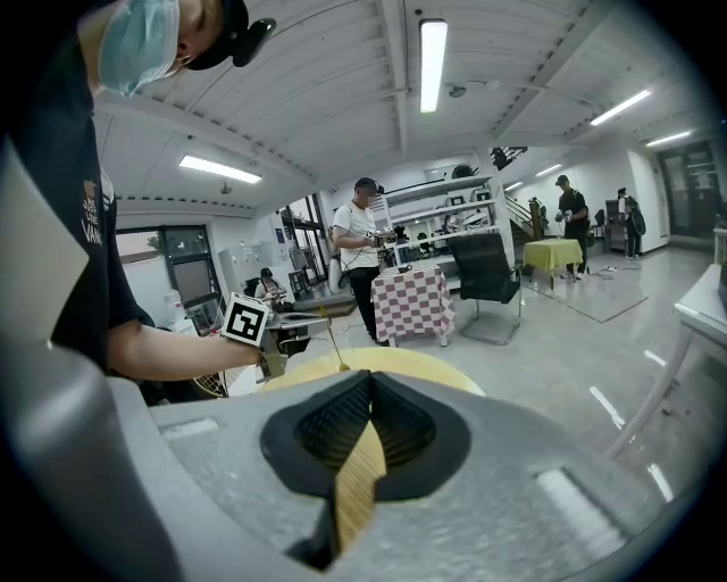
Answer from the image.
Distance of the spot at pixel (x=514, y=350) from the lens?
Somewhere near 3.9 feet.
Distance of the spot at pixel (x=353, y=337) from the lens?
Somewhere near 7.5 feet.
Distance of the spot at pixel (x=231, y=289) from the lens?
Somewhere near 9.8 feet.
